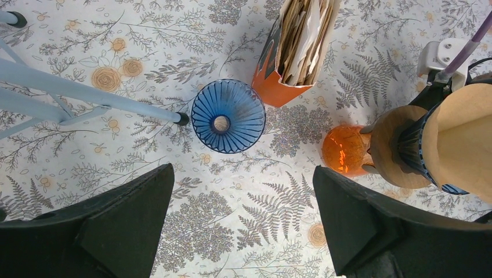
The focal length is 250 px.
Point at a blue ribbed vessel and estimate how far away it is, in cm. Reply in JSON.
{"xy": [228, 110], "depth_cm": 37.3}
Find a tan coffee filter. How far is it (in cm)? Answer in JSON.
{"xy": [456, 136], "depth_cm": 26.8}
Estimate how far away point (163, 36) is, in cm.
38.4
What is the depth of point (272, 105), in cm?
40.5
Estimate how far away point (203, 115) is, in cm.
34.0
